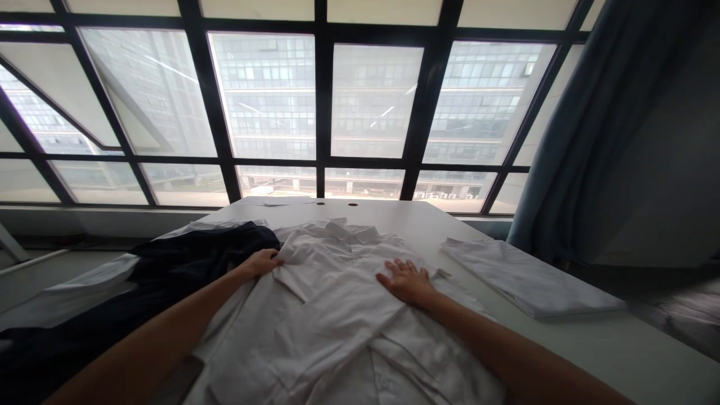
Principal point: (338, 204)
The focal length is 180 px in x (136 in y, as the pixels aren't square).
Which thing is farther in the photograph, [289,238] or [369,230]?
[369,230]

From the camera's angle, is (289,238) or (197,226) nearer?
(289,238)

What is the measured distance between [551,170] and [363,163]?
5.048 feet

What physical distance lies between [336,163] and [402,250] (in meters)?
1.223

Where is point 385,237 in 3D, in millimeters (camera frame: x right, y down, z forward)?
(169, 156, 642)

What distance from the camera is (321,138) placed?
1471 millimetres

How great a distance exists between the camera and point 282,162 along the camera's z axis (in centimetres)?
162.5

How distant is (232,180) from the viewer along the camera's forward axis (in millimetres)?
1666

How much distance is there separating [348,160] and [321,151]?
0.836 feet

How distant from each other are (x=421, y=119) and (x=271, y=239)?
1627mm

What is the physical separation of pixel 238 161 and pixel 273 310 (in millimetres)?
1572

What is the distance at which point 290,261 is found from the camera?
0.491m

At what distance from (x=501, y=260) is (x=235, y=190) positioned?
196.5cm

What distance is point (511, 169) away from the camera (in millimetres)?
1684

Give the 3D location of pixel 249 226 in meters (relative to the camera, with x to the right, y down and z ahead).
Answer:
(-0.314, 0.105, 0.636)

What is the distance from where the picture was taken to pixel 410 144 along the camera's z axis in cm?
152.4

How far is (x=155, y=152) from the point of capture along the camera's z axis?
71.13 inches

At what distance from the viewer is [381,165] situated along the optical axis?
5.286 ft

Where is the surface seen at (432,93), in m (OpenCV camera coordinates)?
(0.729, -1.142, 1.393)

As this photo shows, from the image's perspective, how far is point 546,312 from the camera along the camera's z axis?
354 millimetres
